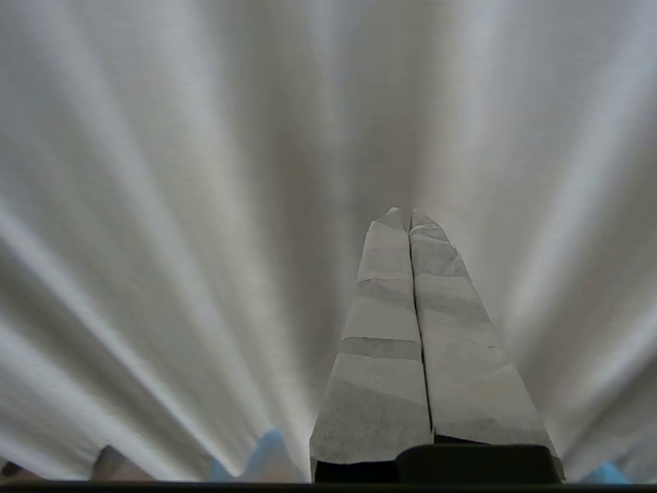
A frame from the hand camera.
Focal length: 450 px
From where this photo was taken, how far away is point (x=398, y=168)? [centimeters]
Roughly 32.7 centimeters from the viewpoint.

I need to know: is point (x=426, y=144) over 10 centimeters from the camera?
yes

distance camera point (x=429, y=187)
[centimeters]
The depth is 33.5 centimeters.

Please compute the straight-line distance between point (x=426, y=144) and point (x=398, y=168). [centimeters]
Somewhere around 2.8 centimeters.

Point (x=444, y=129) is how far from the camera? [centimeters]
Estimated at 30.1 centimeters.

